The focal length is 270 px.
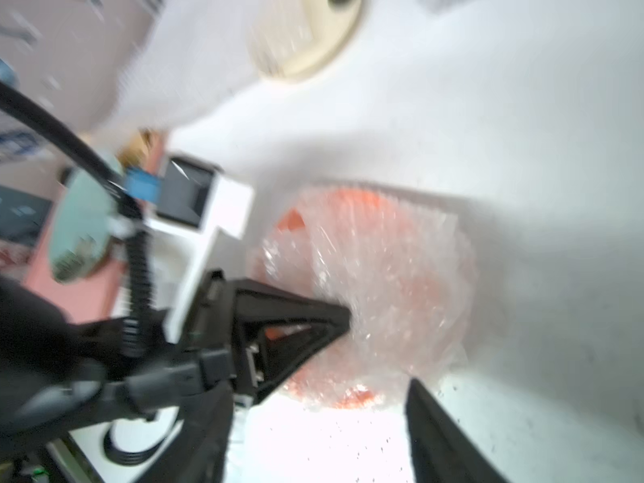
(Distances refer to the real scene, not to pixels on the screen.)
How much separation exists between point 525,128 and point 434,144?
0.198 feet

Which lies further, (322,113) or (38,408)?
(322,113)

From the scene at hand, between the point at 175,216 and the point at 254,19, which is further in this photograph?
the point at 254,19

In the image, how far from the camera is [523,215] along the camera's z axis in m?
0.181

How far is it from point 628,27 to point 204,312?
323mm

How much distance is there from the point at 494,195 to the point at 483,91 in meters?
0.084

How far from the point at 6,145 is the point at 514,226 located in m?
0.739

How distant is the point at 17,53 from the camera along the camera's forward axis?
1.481ft

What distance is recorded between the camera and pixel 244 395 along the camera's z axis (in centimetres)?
15.7

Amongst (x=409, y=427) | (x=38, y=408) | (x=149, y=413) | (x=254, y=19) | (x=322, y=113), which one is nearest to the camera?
(x=409, y=427)

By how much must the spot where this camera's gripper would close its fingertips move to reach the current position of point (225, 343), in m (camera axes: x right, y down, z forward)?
(-0.047, -0.003, 0.037)

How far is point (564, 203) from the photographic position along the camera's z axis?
0.566 feet

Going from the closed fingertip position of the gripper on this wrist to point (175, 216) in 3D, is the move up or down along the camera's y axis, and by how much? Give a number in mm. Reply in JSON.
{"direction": "up", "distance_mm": 62}

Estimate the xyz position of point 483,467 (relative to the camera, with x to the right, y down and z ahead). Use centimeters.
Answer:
(3.6, 4.8, 6.2)

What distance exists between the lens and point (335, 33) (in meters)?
0.291

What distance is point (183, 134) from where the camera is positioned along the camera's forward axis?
400 millimetres

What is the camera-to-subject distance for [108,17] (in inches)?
21.50

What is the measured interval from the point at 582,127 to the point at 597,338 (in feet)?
0.409

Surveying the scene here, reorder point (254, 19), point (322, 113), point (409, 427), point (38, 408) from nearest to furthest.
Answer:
point (409, 427), point (38, 408), point (322, 113), point (254, 19)

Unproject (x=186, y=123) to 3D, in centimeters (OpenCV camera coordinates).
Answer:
(-20.4, -16.6, 40.6)

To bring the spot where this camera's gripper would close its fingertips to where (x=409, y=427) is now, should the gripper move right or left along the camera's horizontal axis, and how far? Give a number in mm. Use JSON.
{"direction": "right", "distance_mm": 30}

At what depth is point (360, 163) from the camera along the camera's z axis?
24.6 cm

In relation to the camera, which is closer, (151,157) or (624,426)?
(624,426)

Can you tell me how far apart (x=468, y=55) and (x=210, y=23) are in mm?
415

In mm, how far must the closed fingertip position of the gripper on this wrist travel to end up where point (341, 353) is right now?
89

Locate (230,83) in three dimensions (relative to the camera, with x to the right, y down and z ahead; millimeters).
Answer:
(-126, -201, 368)

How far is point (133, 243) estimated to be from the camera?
5.36 inches
